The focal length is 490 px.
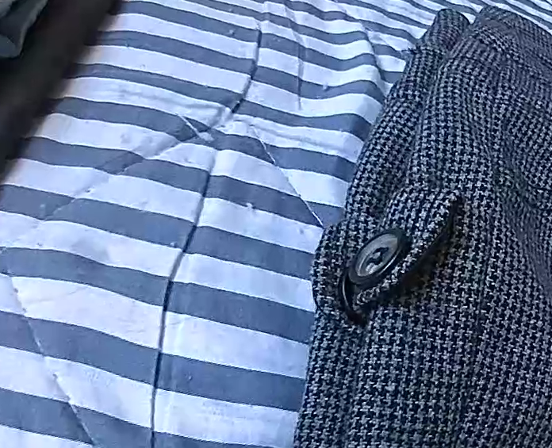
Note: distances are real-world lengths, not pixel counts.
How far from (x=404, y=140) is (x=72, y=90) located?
0.14 metres

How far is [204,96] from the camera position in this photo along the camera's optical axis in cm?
20.3

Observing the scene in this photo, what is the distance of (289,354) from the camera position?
150 mm

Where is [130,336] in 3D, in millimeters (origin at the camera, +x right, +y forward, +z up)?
(-47, 145, -32)

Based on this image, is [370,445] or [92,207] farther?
[92,207]

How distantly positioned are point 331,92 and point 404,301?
0.13m

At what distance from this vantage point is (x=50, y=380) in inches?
5.27

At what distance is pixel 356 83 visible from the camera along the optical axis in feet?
0.72

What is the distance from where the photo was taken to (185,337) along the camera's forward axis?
0.485 feet

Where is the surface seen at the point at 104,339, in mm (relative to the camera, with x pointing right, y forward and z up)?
(-55, 143, -32)

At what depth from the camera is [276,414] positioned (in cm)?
13.9

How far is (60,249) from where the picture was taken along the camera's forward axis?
0.511 feet

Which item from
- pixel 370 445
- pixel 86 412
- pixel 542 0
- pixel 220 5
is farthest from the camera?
pixel 542 0

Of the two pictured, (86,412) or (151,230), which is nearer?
(86,412)

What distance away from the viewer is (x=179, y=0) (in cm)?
23.9

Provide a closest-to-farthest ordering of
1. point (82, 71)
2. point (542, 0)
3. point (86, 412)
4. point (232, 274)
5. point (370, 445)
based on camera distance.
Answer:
point (370, 445), point (86, 412), point (232, 274), point (82, 71), point (542, 0)

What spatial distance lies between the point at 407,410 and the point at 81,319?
103 mm

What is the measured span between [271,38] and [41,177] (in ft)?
0.41

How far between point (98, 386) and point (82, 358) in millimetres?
10

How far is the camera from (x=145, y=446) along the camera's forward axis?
0.13 meters

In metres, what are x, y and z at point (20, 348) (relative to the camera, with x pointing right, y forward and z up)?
(-0.084, 0.137, -0.033)

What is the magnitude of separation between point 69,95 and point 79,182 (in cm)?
4.9

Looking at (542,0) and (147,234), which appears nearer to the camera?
(147,234)
